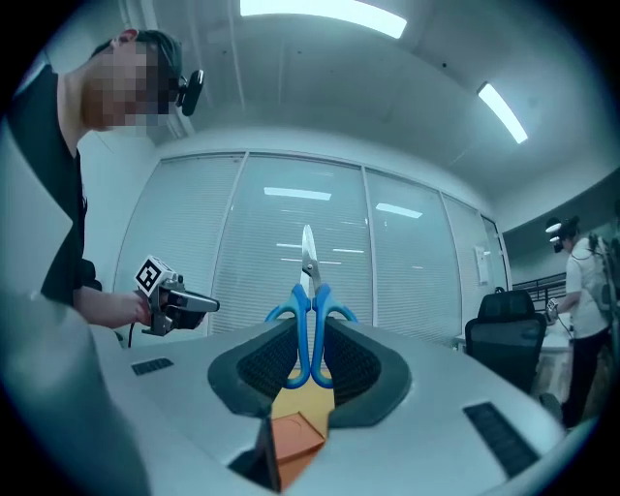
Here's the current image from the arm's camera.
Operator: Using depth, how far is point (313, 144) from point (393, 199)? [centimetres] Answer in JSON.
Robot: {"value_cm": 94.8}
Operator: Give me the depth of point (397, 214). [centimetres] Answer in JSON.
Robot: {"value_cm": 117.6}
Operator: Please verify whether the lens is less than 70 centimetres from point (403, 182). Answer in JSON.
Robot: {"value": false}
